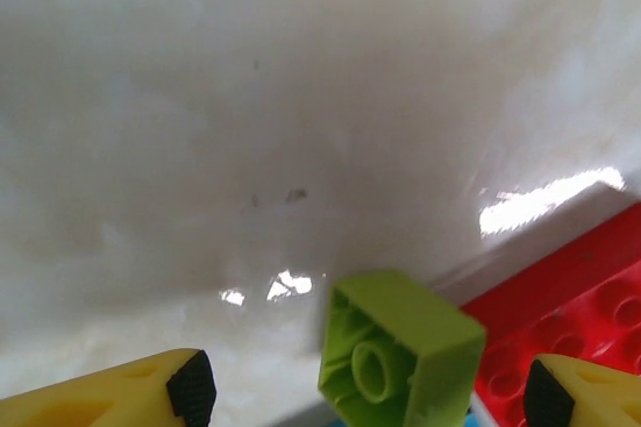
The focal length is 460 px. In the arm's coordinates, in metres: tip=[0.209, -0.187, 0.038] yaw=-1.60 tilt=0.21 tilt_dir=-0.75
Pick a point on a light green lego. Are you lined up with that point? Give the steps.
Light green lego: at (401, 384)
Going straight down, the gripper lands at: (362, 348)
Gap right in the image ≈ 0.007 m
Gap up in the image ≈ -0.004 m
Image right, in the arm's axes = (cos(yaw), sin(yaw)) = (cos(-1.60), sin(-1.60)) = (-0.029, -1.000)
Image up, in the arm's axes = (-sin(yaw), cos(yaw)) = (1.000, -0.029)
Move = gap right * image right + gap up * image up = 0.007 * (-0.029, -1.000) + (-0.004) * (1.000, -0.029) = (-0.004, -0.007) m
New position = tip + move = (0.209, -0.187) + (-0.004, -0.007) = (0.205, -0.194) m
Distance to move = sqrt((-0.004)^2 + (-0.007)^2) = 0.008 m
Lined up (within 0.02 m)? 0.008 < 0.02, so yes
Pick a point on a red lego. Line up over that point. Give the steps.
Red lego: at (605, 314)
Going straight down, the gripper lands at: (362, 348)
Gap right in the image ≈ 0.055 m
Gap up in the image ≈ 0.007 m
Image right, in the arm's axes = (cos(yaw), sin(yaw)) = (cos(-1.60), sin(-1.60)) = (-0.029, -1.000)
Image up, in the arm's axes = (-sin(yaw), cos(yaw)) = (1.000, -0.029)
Move = gap right * image right + gap up * image up = 0.055 * (-0.029, -1.000) + 0.007 * (1.000, -0.029) = (0.005, -0.055) m
New position = tip + move = (0.209, -0.187) + (0.005, -0.055) = (0.214, -0.242) m
Distance to move = sqrt(0.005^2 + (-0.055)^2) = 0.055 m
Lined up before moving (within 0.02 m)? 0.055 >= 0.02, so no
